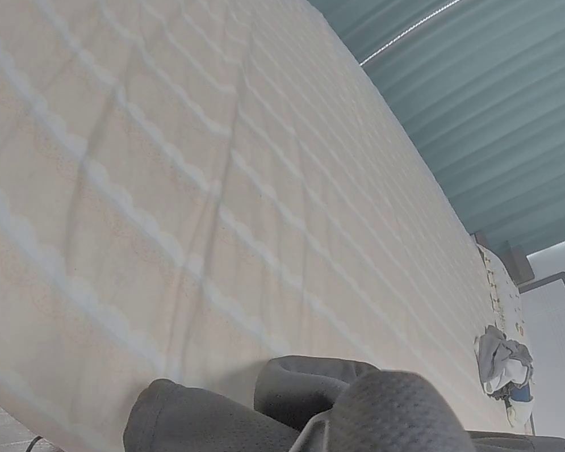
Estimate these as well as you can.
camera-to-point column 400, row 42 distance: 134.7 cm
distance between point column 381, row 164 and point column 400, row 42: 105.7 cm
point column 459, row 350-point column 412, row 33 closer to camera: point column 459, row 350
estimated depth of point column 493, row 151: 143.7 cm
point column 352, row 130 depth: 69.2 cm
